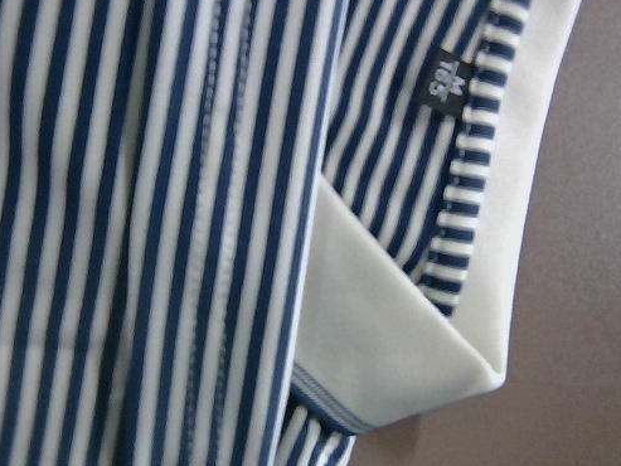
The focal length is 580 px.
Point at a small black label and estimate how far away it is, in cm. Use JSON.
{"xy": [442, 91], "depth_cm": 14.4}
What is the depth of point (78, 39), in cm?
11.3
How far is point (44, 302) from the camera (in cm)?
12.0
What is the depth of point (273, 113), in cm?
12.2
